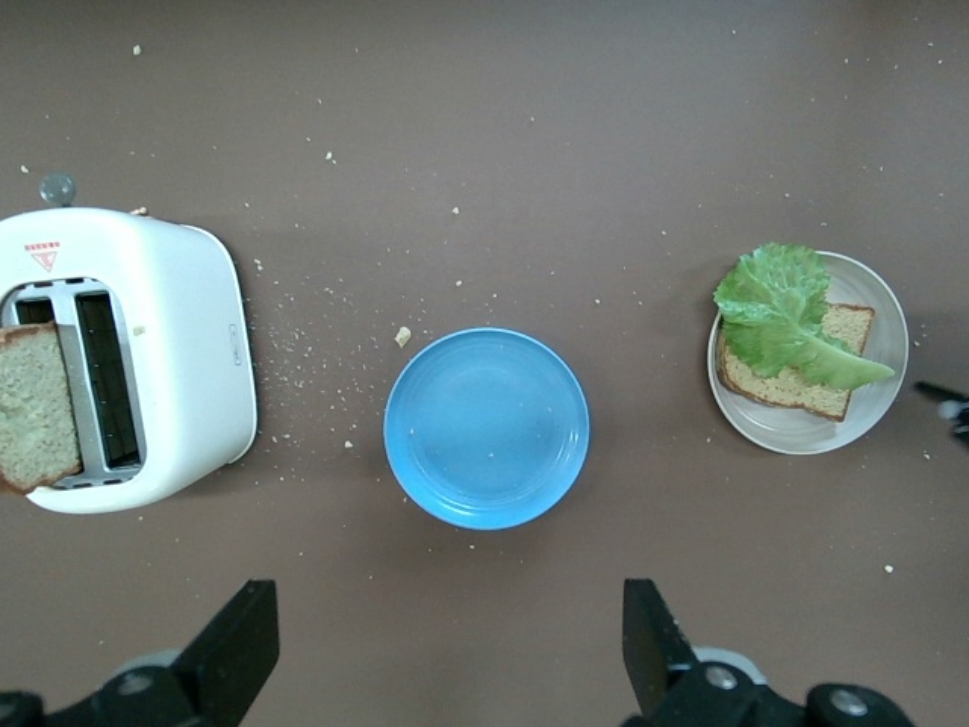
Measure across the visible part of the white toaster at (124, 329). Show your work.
Actual size: about 21.2 cm
Edges: (105, 209), (151, 501)
Size in pixels = sqrt((151 - 105)^2 + (501 - 209)^2) = 296 px
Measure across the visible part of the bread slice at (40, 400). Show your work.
Actual size: about 10.9 cm
Edges: (40, 324), (40, 485)
Size in pixels = 485 - 324 = 161 px
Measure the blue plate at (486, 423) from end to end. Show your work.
Actual size: about 19.7 cm
Edges: (385, 429), (588, 429)
Size in pixels = 588 - 385 = 203 px
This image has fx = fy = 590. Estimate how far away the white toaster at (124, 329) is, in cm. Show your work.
Depth = focal length * actual size / size in pixels = 590 * 21.2 / 296 = 42.3 cm
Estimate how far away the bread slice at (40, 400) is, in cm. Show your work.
Depth = focal length * actual size / size in pixels = 590 * 10.9 / 161 = 39.9 cm
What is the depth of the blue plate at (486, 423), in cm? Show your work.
Depth = focal length * actual size / size in pixels = 590 * 19.7 / 203 = 57.3 cm
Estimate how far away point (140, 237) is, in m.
0.417
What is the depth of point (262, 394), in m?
0.582
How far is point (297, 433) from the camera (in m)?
0.587
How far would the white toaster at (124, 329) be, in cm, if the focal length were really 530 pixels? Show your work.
Depth = focal length * actual size / size in pixels = 530 * 21.2 / 296 = 38.0 cm
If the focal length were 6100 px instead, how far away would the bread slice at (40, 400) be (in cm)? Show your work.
Depth = focal length * actual size / size in pixels = 6100 * 10.9 / 161 = 413.0 cm
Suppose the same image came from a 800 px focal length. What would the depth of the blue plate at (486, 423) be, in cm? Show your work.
Depth = focal length * actual size / size in pixels = 800 * 19.7 / 203 = 77.6 cm
